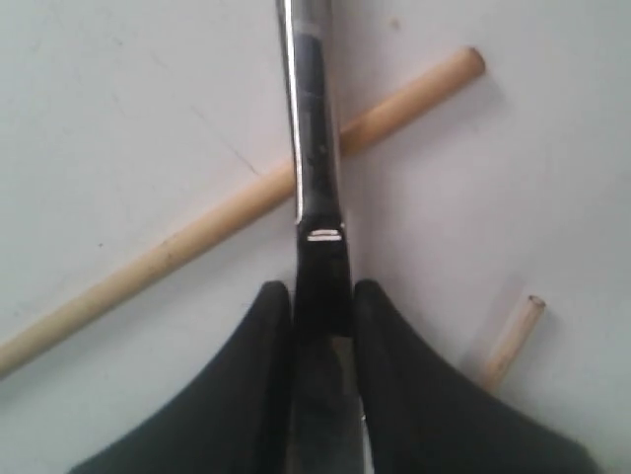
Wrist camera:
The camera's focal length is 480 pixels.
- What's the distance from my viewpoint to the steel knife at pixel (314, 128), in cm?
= 10.7
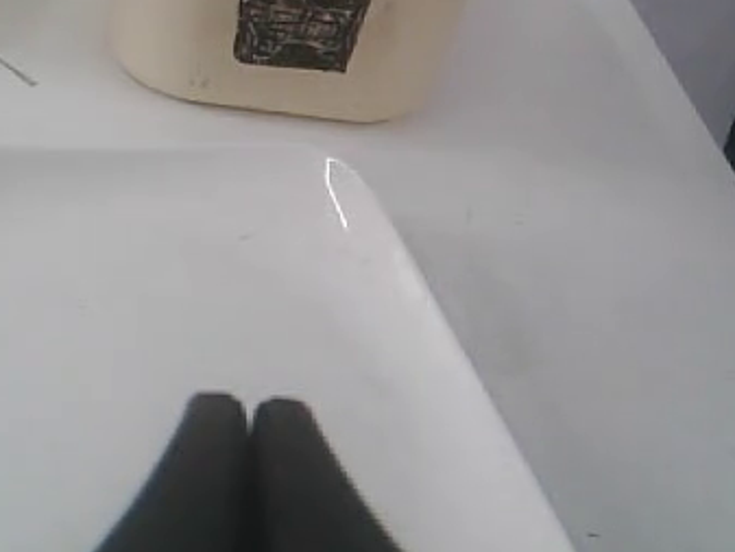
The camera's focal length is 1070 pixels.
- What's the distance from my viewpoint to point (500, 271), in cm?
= 44.2
